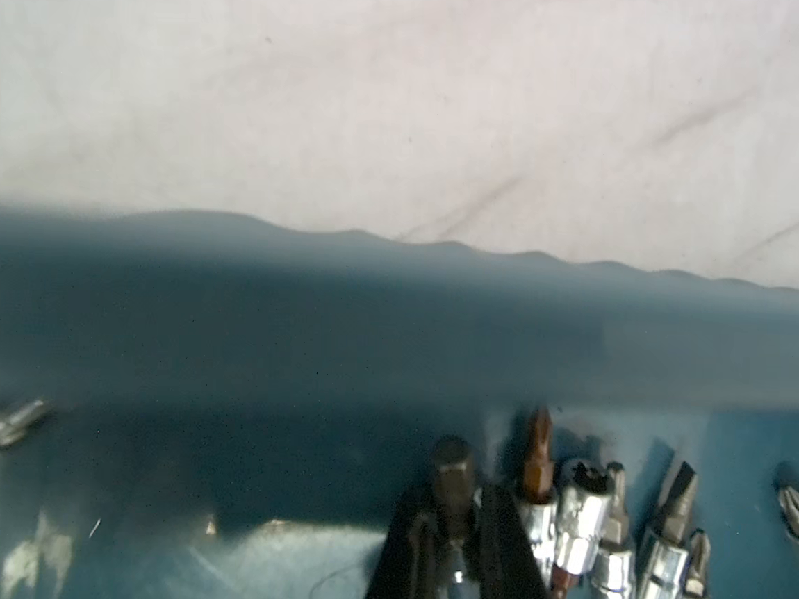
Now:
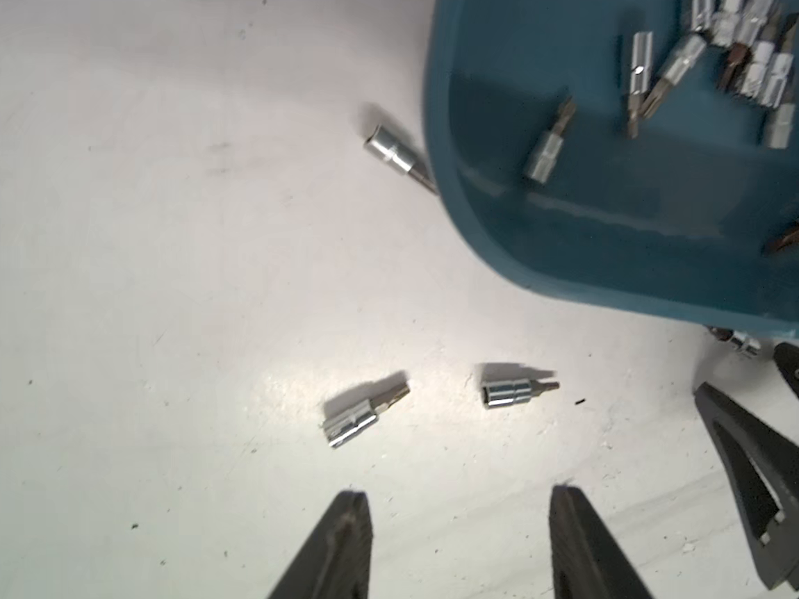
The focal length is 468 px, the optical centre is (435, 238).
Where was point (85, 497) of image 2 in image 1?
out of view
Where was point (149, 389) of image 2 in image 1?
out of view
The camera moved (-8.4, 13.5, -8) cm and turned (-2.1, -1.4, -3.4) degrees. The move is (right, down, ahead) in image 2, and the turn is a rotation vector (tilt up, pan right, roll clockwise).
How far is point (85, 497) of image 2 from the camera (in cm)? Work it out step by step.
Same point in image 1: out of view, so can't triangulate
Depth by eye ≈ 18.3 cm
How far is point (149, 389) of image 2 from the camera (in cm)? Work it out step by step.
Same point in image 1: out of view, so can't triangulate
Depth by eye ≈ 17.8 cm
